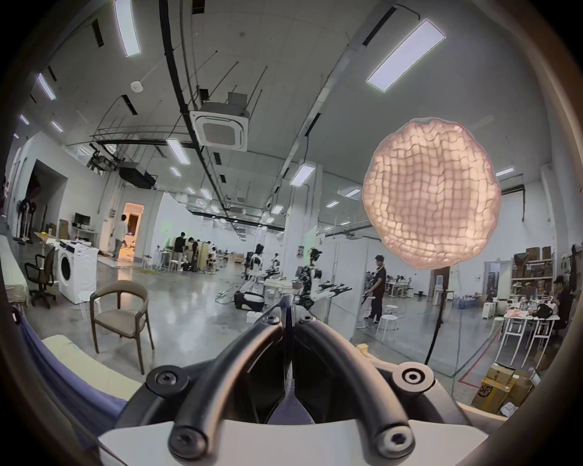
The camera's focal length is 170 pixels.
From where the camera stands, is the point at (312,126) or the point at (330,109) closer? point at (330,109)
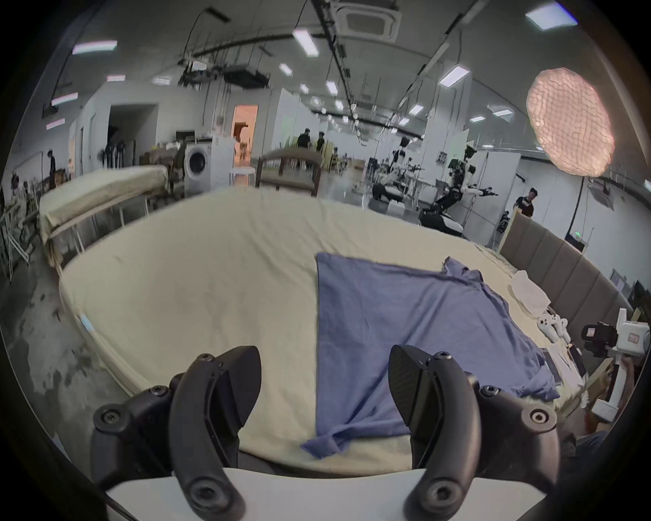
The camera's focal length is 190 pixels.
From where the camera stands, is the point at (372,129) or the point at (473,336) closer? point at (473,336)
